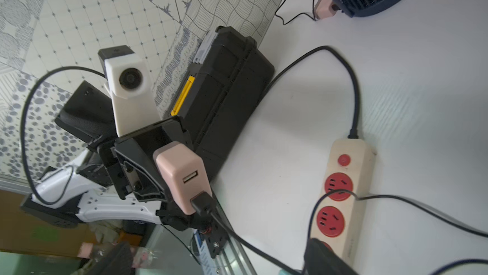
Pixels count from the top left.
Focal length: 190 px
Q1. Sideways, where's the pink plug adapter at pixel (178, 170) compared to the fingertips? A rough figure will do.
A1. 3 cm left

Q2. Should the arm shift up or down, in the image from its camera, to be aimed at the pink plug adapter at pixel (178, 170)?
A2. Up

Q3. Teleop check — nudging the hand 10 cm forward, would it still be short of the pink plug adapter at pixel (178, 170)? Return a boolean.
A3. False

